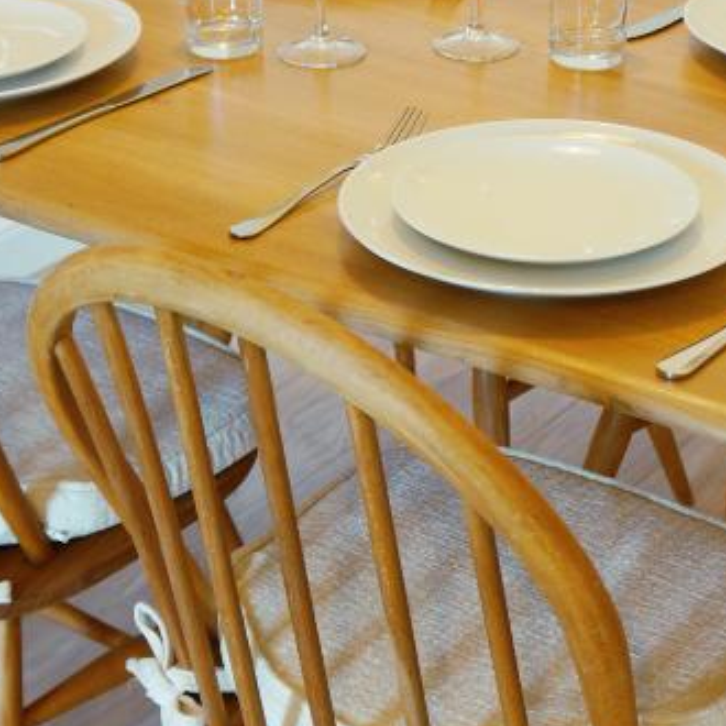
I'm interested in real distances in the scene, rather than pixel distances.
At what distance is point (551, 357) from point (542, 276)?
9 centimetres

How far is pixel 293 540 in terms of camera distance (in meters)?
1.14

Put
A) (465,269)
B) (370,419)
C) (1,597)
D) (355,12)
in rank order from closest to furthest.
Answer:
(370,419) → (465,269) → (1,597) → (355,12)

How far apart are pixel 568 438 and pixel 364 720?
1.30 m

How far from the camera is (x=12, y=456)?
159 cm

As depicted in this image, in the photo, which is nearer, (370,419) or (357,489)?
(370,419)

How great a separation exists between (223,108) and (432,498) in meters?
0.37

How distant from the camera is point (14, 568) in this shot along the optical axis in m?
1.51

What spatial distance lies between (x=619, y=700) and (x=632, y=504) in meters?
0.38

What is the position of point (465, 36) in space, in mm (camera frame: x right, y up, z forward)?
(93, 297, 1695)

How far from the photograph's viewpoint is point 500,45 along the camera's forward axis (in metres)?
1.67

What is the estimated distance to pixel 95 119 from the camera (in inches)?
60.9

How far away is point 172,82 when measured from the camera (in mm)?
1604

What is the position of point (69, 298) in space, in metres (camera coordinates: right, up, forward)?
(-0.17, 0.04, 1.11)

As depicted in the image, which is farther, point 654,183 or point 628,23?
point 628,23

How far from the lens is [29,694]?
2095 mm

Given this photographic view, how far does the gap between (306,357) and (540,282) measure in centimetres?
28

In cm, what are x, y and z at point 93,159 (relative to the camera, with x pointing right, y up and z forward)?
(-21, 16, 147)

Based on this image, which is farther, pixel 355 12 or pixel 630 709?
pixel 355 12

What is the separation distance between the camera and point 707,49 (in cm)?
166

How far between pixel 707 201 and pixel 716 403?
275mm

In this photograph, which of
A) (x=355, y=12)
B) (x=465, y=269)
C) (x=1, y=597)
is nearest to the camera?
(x=465, y=269)

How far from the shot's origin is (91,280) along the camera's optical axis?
108cm
